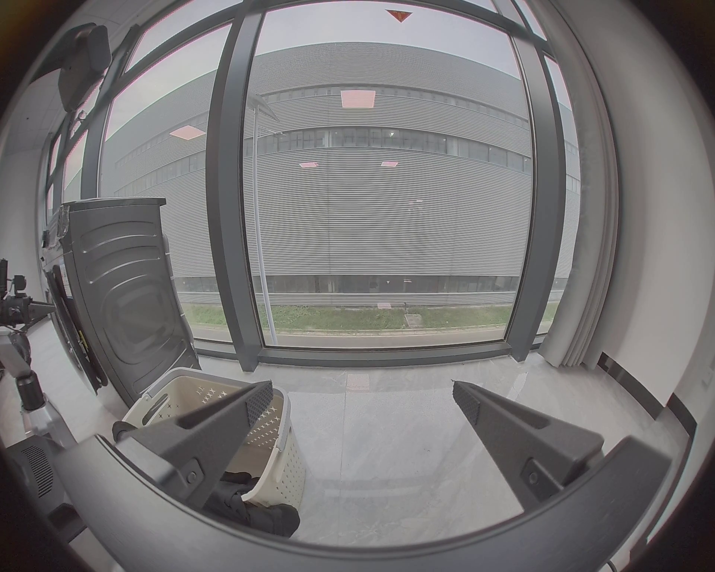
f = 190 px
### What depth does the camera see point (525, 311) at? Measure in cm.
83.4cm

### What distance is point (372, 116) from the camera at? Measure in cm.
63.7cm

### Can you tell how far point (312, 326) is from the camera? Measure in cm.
93.4cm

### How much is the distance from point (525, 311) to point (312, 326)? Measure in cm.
113.2cm

